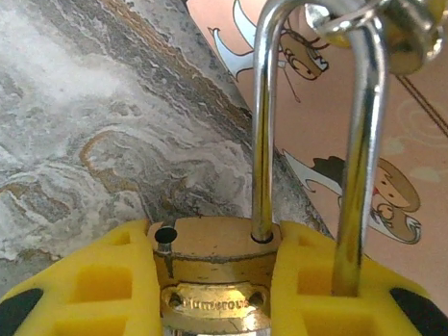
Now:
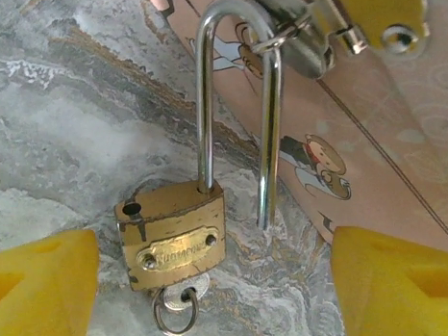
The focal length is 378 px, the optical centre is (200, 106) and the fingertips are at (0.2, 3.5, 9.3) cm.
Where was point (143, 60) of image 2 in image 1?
out of view
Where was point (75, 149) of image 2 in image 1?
[20, 75]
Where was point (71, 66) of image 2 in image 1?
out of view
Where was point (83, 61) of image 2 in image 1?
out of view
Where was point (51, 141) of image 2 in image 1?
out of view
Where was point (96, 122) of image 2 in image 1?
[53, 48]
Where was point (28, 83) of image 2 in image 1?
out of view
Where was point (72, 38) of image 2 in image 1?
out of view
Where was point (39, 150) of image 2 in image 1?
out of view
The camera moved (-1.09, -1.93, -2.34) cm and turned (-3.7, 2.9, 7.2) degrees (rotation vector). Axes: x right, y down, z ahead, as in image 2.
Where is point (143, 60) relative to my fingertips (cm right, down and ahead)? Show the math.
In image 1: out of view, so can't triangulate
Estimated depth ≈ 11.6 cm
Right of the camera = (x − centre x) × depth ÷ focal length = (143 − 200) × 11.6 ÷ 378 = -1.7 cm
Down from the camera = (y − centre y) × depth ÷ focal length = (60 − 106) × 11.6 ÷ 378 = -1.4 cm
From the fingertips = (right, down, depth) − fingertips = (-1.7, -1.4, 11.6) − (0.2, 3.5, 9.3) = (-1.9, -4.9, 2.3) cm
Between the fingers? no
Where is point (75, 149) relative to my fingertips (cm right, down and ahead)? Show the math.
In image 1: (20, 75)
Lens distortion: small
With the camera's turn undone = (20, 75) rotated by (3.7, -2.9, -7.2) degrees = (-9, 74)
Disparity in x = -9 − 75 = -84 px
Pixels from centre = -9 − 200 = -209 px
Depth = (focal length × move right − pixels from centre × move ahead) ÷ disparity = (378 × (-1.09) − (-209) × (-2.34)) ÷ (-84) = (-412.02 − 489.06) ÷ (-84) = -901.08 ÷ (-84) = 10.7 cm
Right of the camera = (x − centre x) × depth ÷ focal length = (75 − 200) × 10.7 ÷ 378 = -3.5 cm
Down from the camera = (y − centre y) × depth ÷ focal length = (149 − 106) × 10.7 ÷ 378 = 1.2 cm
From the fingertips = (right, down, depth) − fingertips = (-3.5, 1.2, 10.7) − (0.2, 3.5, 9.3) = (-3.7, -2.3, 1.4) cm
Between the fingers? no
